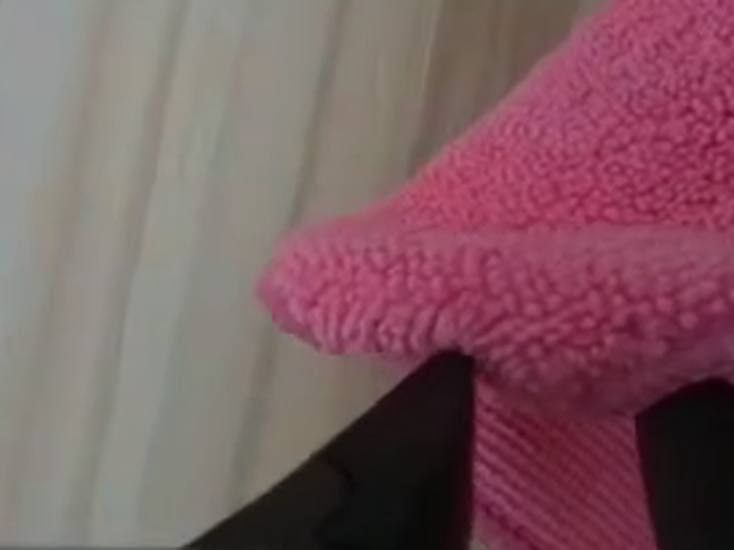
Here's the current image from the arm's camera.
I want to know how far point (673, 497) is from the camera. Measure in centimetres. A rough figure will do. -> About 9 centimetres
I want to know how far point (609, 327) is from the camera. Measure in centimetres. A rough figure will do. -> About 10 centimetres
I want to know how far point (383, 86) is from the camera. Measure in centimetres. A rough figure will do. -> About 17 centimetres
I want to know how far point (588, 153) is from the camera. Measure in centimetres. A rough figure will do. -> About 13 centimetres
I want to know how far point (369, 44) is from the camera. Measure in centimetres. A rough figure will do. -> About 18 centimetres
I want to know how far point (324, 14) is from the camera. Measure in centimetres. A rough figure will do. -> About 18 centimetres
